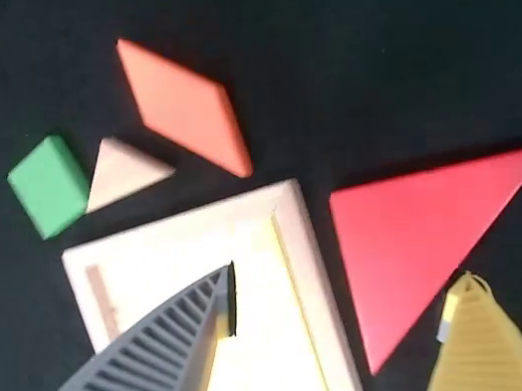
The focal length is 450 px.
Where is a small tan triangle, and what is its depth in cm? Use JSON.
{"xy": [123, 171], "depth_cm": 19.8}
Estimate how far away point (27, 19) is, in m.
0.210
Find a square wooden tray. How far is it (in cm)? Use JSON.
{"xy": [176, 232], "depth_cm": 19.4}
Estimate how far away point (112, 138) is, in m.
0.203
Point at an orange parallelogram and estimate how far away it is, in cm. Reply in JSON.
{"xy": [182, 106], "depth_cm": 18.0}
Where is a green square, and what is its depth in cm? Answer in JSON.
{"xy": [48, 185], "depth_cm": 21.5}
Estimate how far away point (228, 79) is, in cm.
17.9
